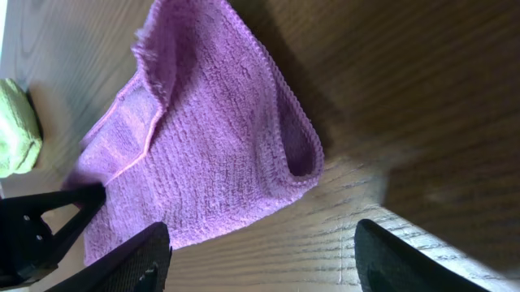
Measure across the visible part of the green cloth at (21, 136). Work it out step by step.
Real size ≈ 14.5 cm
Edge pixels: (21, 90), (21, 173)
Apparent size = 173 - 90 = 83 px
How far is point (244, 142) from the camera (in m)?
0.135
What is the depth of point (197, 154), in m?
0.162
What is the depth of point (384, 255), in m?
0.073
